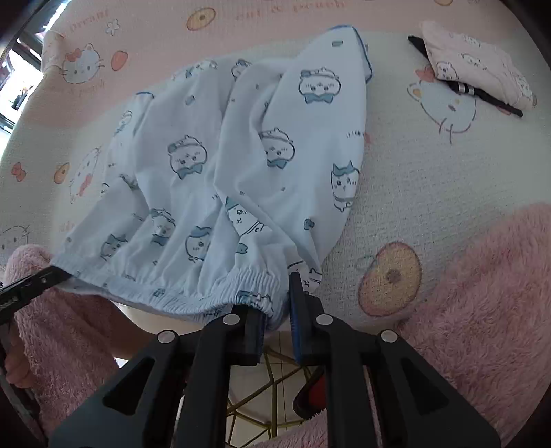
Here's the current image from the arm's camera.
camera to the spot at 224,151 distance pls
About 18.4 centimetres from the camera.
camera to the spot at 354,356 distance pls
About 5.7 centimetres from the camera.
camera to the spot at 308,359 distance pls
About 6.5 centimetres from the camera.
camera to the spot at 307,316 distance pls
About 8.3 centimetres from the camera.
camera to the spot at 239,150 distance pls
About 18.7 centimetres from the camera.
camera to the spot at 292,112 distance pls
About 18.7 centimetres from the camera.
